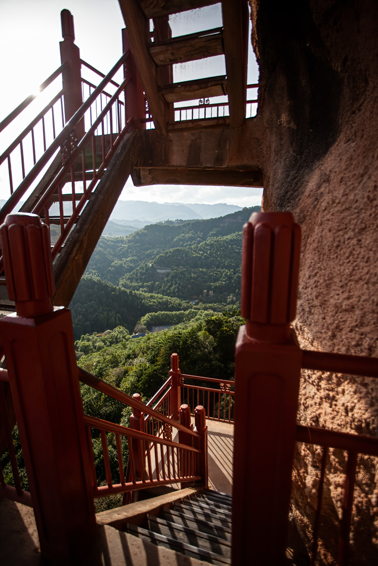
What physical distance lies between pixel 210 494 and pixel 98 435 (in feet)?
40.4

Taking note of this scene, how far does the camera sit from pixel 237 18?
284 centimetres

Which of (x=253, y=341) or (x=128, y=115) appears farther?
(x=128, y=115)

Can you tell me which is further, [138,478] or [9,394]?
[138,478]

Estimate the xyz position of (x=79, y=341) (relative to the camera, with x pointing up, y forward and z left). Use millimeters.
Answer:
(-6569, 31703, 12152)

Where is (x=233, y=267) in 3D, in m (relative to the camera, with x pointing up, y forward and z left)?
(3.19, 57.50, -8.95)

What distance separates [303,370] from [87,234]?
8.51 ft

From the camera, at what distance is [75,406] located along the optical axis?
1363mm

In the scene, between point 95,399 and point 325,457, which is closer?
point 325,457

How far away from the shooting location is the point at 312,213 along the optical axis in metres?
2.63

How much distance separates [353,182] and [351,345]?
1218 millimetres

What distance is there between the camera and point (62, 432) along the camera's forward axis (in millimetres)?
1300

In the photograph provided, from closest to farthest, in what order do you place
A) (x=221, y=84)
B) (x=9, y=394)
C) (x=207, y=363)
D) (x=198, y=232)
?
(x=9, y=394) → (x=221, y=84) → (x=207, y=363) → (x=198, y=232)

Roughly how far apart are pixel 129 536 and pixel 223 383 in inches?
175

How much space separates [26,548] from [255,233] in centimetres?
187

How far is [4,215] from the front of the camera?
2285mm

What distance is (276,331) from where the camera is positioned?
0.89 meters

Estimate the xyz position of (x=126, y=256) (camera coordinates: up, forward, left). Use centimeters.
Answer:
(711, 7694, 1692)

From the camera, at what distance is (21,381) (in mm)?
1238

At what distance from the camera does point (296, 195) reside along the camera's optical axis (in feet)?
9.53

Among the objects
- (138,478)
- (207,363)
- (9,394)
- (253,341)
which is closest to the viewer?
(253,341)

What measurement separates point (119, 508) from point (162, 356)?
12.8 m

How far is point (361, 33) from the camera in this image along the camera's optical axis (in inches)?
88.1
